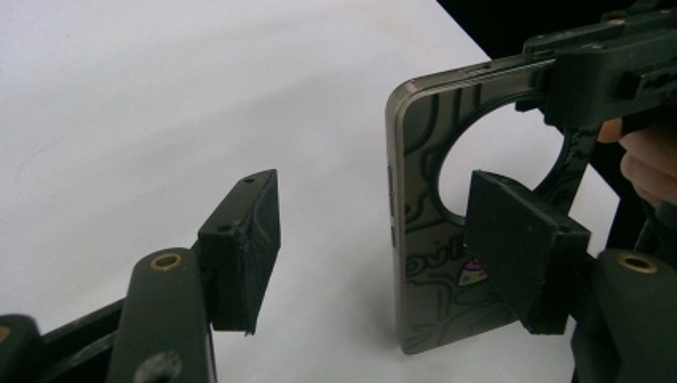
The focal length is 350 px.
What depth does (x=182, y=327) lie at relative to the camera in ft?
0.181

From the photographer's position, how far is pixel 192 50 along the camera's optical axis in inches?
9.71

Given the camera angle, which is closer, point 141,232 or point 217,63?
point 141,232

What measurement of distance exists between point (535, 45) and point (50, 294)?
0.220 meters

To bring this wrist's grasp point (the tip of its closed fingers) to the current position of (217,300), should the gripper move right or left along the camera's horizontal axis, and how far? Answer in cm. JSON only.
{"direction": "left", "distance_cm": 3.7}

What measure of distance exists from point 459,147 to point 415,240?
22.0 centimetres

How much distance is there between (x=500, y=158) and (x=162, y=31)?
1.058 feet

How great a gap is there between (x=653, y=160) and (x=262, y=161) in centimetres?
21.3

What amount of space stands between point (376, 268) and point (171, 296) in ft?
0.604

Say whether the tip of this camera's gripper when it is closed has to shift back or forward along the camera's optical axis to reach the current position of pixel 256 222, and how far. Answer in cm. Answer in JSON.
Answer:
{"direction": "back", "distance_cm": 2.4}

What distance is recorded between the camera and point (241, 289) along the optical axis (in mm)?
79

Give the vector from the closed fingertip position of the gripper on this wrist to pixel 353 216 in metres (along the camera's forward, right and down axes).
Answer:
(0.134, 0.001, 0.015)

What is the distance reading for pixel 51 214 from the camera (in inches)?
6.56

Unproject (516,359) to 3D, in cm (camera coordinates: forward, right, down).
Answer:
(25.4, 13.1, 12.4)

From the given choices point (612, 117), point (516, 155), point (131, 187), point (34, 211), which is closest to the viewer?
point (612, 117)

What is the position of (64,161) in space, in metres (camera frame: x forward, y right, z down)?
(0.179, -0.142, -0.016)

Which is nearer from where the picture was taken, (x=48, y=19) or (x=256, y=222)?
(x=256, y=222)

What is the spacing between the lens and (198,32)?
256mm

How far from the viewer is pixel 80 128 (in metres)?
0.190

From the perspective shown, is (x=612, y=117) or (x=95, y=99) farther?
(x=95, y=99)

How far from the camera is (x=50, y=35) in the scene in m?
0.205

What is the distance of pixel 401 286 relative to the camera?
6.19 inches

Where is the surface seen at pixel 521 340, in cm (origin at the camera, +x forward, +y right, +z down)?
(26.4, 14.0, 11.4)

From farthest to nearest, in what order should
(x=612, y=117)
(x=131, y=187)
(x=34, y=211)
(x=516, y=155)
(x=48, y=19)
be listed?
(x=516, y=155)
(x=48, y=19)
(x=131, y=187)
(x=34, y=211)
(x=612, y=117)

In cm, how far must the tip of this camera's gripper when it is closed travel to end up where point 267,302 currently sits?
11.3

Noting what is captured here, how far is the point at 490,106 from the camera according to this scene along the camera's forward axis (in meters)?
0.115

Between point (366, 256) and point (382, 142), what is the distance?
103 millimetres
